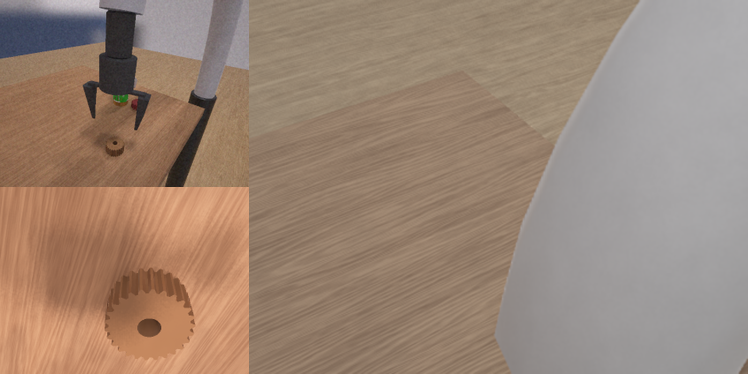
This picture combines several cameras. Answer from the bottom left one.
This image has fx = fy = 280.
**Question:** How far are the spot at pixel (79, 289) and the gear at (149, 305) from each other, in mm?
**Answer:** ~41 mm

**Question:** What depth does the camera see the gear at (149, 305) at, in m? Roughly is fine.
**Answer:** The camera is 0.12 m from the gear at (149, 305).

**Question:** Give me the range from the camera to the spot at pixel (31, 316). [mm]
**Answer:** Estimated at 155 mm.

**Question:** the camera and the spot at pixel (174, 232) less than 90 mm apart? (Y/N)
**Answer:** N

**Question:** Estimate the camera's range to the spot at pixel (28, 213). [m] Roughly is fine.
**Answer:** I'd say 0.13 m.

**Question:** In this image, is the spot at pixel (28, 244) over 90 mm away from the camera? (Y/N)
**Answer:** Y

